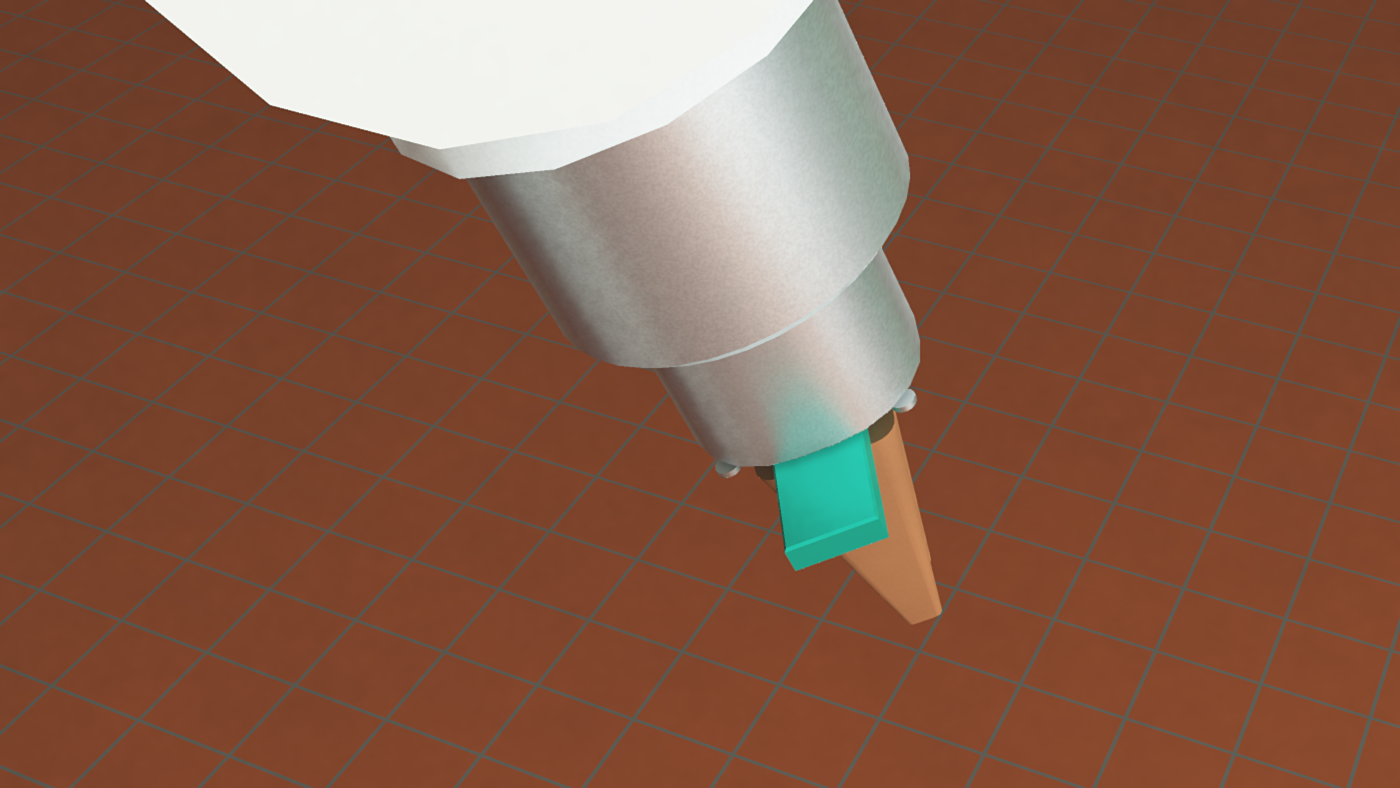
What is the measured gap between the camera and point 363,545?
39.41 inches

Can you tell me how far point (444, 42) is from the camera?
10.76 inches

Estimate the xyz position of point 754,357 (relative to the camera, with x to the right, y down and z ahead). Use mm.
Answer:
(10, -6, 360)

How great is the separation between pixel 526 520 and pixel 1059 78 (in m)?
0.592

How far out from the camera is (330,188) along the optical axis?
1.285 metres

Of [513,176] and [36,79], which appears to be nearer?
[513,176]

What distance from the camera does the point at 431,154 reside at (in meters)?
0.324

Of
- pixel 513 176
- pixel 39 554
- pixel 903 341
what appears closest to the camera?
pixel 513 176

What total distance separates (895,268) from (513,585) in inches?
13.91

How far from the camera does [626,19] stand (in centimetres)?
28.0

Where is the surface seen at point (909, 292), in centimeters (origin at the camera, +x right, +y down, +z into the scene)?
(12.2, -5.9, 119.1)

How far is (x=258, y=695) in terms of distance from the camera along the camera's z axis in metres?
0.915

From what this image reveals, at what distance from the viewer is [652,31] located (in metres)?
0.283

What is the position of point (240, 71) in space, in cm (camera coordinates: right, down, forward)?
(-6.0, -4.2, 26.6)

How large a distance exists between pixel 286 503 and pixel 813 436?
695mm

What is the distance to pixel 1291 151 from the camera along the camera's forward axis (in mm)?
1332

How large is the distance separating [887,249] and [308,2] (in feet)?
3.215

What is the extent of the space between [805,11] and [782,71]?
11mm

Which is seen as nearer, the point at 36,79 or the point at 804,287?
the point at 804,287

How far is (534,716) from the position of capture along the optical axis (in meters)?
0.906

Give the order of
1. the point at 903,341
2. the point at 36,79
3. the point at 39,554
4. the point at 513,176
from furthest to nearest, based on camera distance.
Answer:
1. the point at 36,79
2. the point at 39,554
3. the point at 903,341
4. the point at 513,176

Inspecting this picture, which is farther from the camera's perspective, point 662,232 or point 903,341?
point 903,341

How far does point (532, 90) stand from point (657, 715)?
0.652 m
